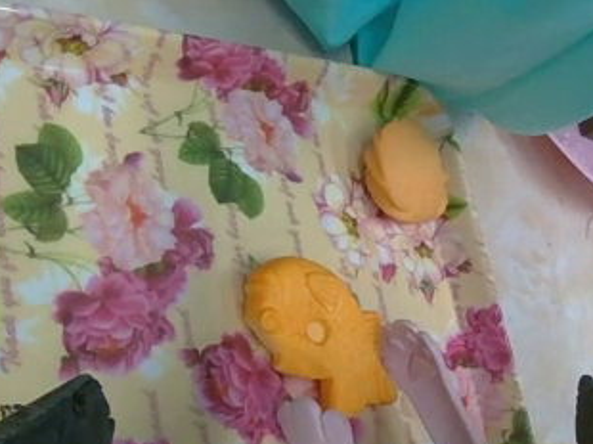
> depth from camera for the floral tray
roughly 10.0 in
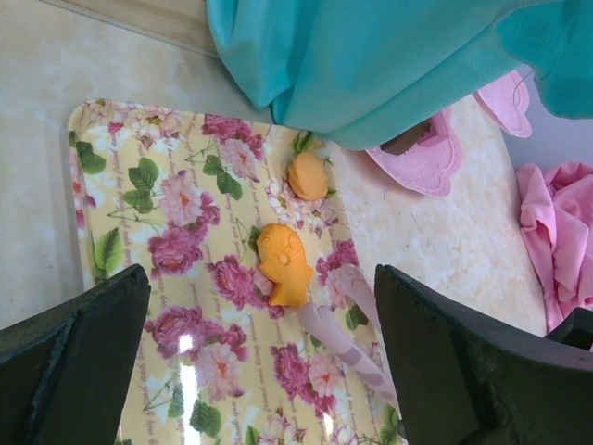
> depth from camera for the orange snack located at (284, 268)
roughly 10.8 in
